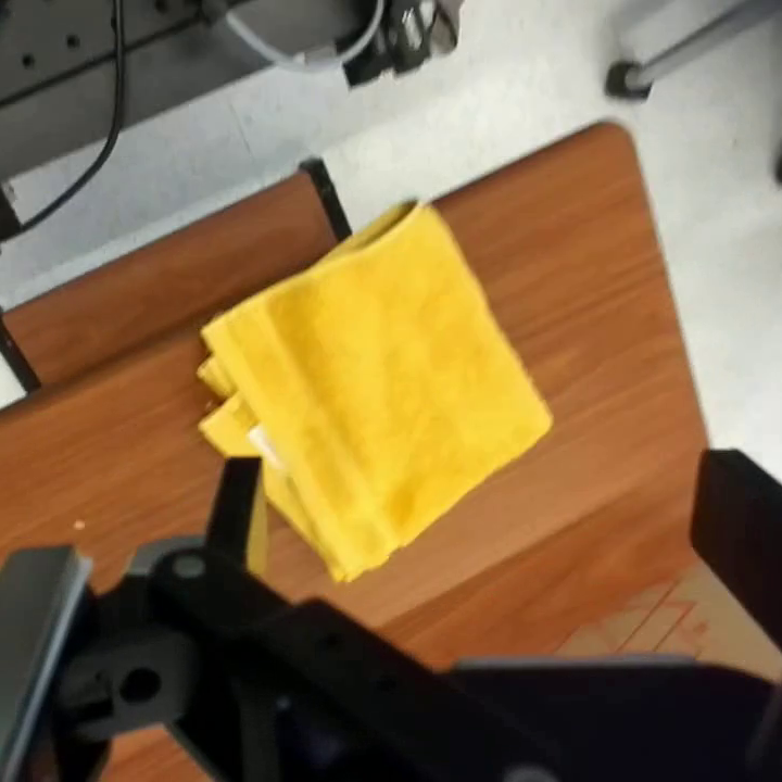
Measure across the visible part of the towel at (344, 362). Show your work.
Real span: about 17.2 cm
Opposite edges: (293, 278), (439, 516)
Span in pixels = sqrt((439 - 293)^2 + (516 - 278)^2) = 279 px
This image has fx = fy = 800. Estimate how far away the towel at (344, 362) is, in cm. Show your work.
Distance = focal length * real span / span in pixels = 800 * 17.2 / 279 = 49.3 cm
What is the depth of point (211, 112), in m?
1.10
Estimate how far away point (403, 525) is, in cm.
49.4
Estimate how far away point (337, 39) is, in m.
0.45
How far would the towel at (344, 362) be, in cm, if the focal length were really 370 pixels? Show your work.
Distance = focal length * real span / span in pixels = 370 * 17.2 / 279 = 22.8 cm
